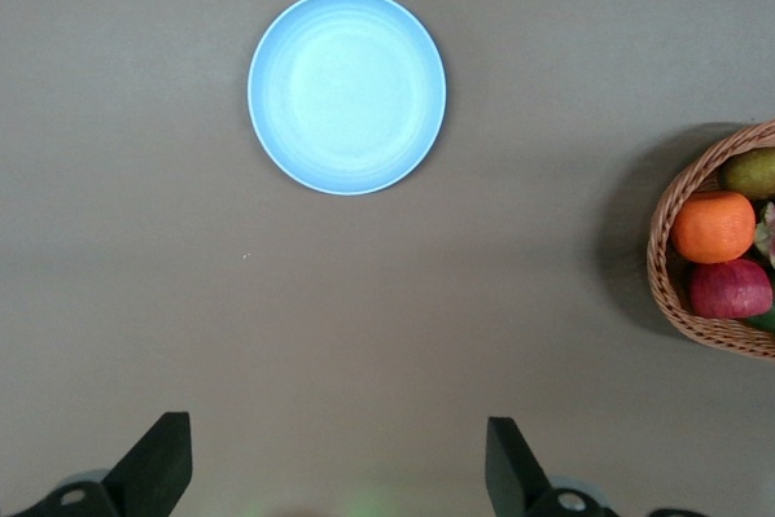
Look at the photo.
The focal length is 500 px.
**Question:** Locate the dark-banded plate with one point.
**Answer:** This image doesn't seem to have a dark-banded plate in it.

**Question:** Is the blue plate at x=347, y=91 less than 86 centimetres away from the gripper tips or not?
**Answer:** Yes

